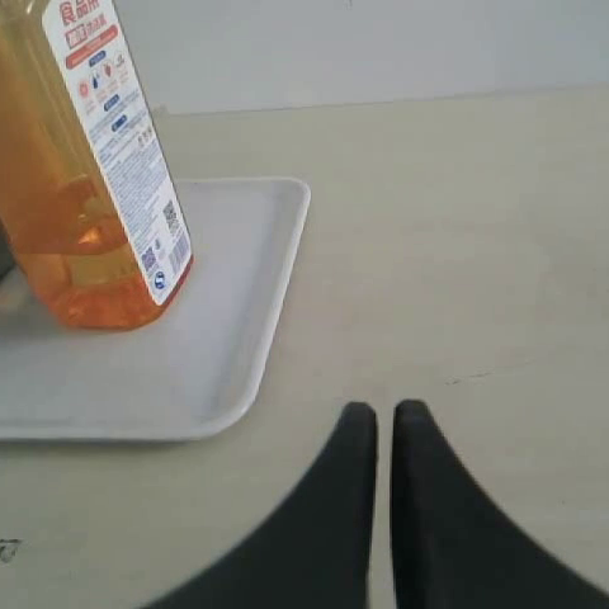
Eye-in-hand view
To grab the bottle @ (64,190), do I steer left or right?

left

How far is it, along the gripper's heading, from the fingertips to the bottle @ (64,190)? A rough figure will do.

0.23 metres

